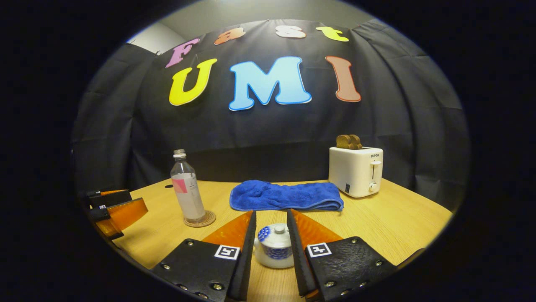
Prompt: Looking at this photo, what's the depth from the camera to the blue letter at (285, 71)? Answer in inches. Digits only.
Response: 21.6

